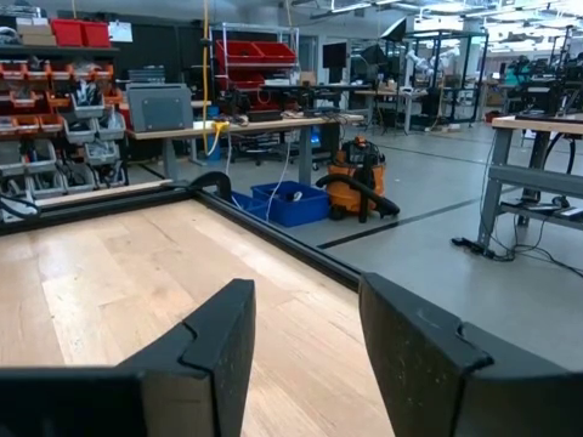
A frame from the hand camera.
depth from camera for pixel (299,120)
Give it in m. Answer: 2.915 m
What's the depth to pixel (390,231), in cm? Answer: 273.0 cm
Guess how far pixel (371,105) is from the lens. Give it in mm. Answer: 5355 mm
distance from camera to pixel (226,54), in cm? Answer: 386.2 cm
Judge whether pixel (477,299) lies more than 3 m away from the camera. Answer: no
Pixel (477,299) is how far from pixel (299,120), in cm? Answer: 170.4 cm
